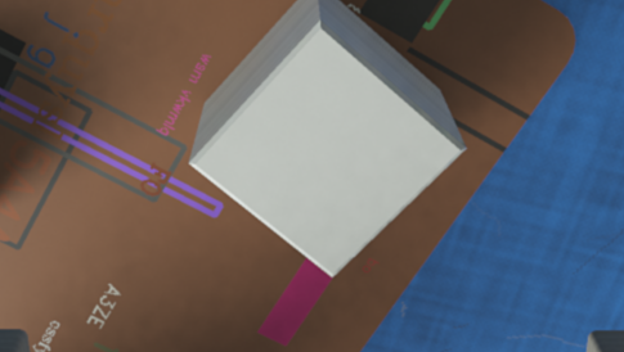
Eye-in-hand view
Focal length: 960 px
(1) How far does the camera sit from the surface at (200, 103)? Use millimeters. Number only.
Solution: 249
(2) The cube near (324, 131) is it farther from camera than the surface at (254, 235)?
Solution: no
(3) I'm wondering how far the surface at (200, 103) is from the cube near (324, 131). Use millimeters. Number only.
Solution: 54
